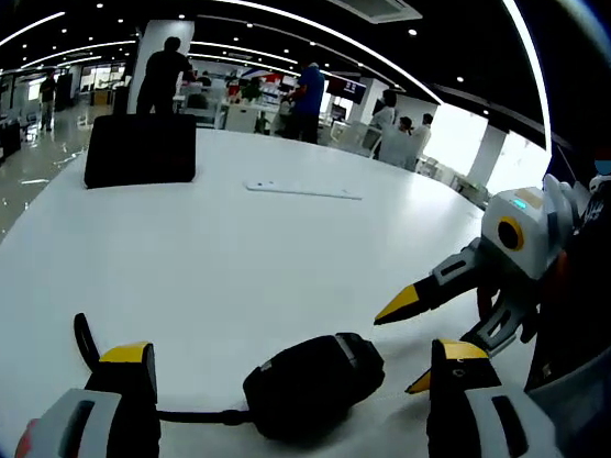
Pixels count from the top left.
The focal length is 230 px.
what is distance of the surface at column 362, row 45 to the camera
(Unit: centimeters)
323.7 cm
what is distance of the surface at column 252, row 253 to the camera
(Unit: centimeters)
28.8 cm
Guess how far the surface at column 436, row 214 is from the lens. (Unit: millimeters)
719 mm
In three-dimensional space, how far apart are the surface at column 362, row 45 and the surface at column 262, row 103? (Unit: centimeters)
229.2 cm
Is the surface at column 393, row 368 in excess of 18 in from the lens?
No
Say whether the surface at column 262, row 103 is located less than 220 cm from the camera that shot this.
No
